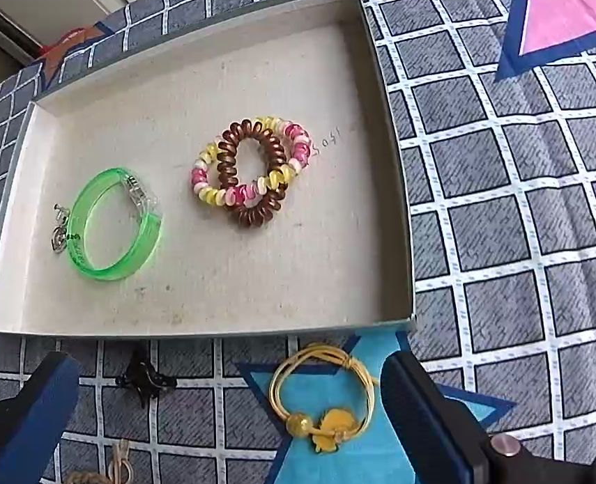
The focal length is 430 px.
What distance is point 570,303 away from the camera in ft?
0.58

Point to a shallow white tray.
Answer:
(391,157)

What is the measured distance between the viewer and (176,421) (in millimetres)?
219

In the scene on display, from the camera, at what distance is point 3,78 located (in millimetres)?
1097

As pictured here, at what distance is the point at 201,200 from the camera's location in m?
0.26

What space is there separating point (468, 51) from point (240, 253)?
0.19 meters

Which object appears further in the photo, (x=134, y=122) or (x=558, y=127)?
(x=134, y=122)

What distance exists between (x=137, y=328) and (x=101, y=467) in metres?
0.10

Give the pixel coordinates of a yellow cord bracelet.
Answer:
(325, 399)

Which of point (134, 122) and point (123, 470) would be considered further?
point (134, 122)

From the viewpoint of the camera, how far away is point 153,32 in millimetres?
331

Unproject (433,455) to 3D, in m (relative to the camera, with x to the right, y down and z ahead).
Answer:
(0.031, 0.046, 0.082)

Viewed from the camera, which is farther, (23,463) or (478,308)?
(478,308)

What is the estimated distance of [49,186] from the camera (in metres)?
0.31

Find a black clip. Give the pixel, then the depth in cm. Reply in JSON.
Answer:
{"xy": [141, 381], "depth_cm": 23.1}

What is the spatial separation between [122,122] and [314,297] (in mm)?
207

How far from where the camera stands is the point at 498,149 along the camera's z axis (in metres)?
0.21

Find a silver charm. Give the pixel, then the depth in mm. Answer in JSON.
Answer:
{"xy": [60, 235], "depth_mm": 284}

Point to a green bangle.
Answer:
(116, 223)

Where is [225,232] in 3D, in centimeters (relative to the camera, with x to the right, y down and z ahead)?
(-4.1, -0.5, 24.3)

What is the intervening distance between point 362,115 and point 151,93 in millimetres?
168

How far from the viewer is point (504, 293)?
19.1 centimetres
